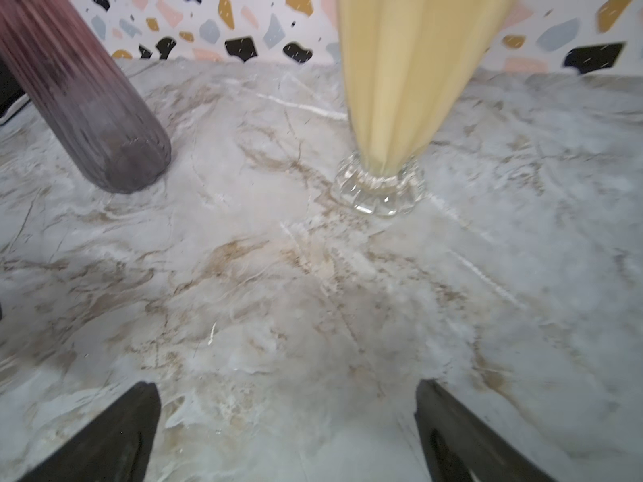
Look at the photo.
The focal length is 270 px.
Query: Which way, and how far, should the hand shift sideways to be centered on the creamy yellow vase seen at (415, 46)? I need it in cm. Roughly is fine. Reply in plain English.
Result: For the fingers to line up with the creamy yellow vase seen at (415, 46), the hand should shift 7 centimetres right.
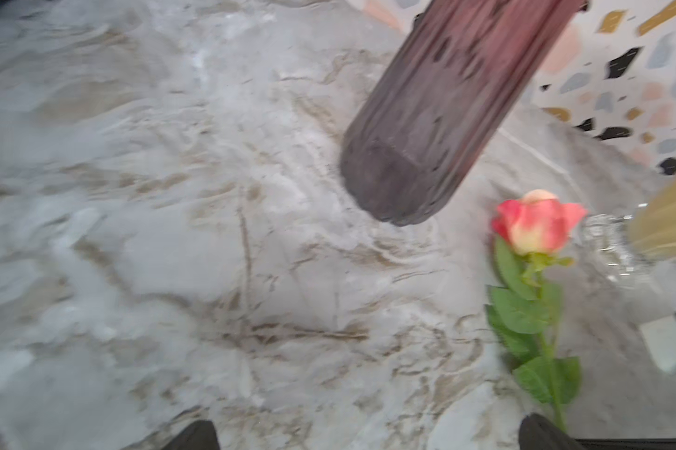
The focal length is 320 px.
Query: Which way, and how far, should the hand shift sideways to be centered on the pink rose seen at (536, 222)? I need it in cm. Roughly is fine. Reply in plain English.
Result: For the fingers to line up with the pink rose seen at (536, 222), the hand should shift 15 centimetres right.
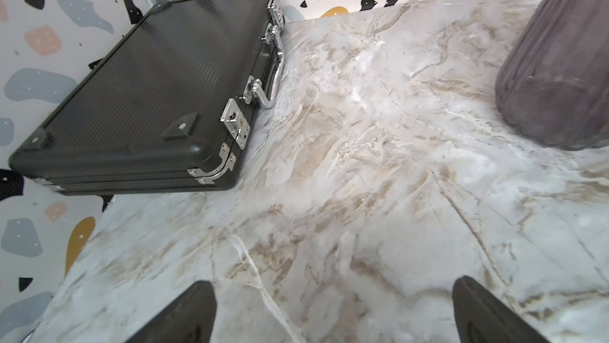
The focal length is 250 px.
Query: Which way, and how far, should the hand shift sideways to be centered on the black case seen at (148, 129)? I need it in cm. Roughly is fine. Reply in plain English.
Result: For the fingers to line up with the black case seen at (148, 129), the hand should shift 16 centimetres left.
